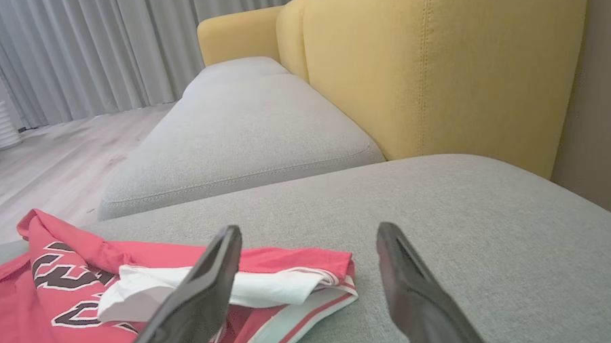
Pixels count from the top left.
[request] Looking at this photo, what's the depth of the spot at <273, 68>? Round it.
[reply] Around 1.84 metres
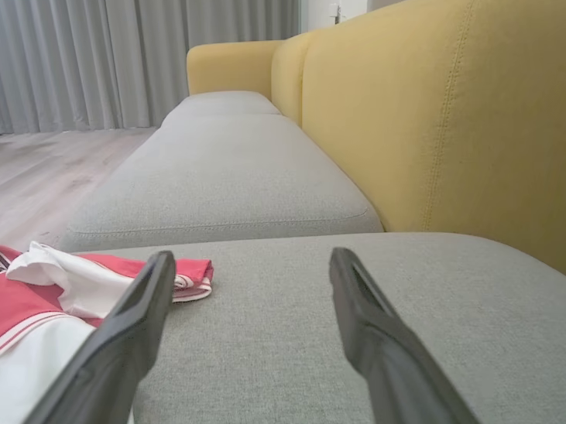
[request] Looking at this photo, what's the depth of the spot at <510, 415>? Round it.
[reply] Around 0.24 metres
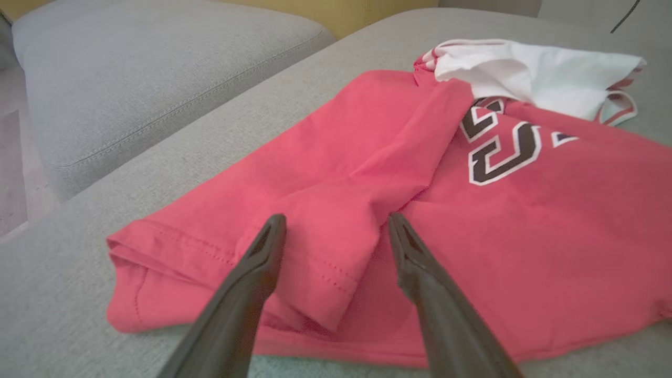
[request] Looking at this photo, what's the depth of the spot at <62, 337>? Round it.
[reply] Around 0.12 metres
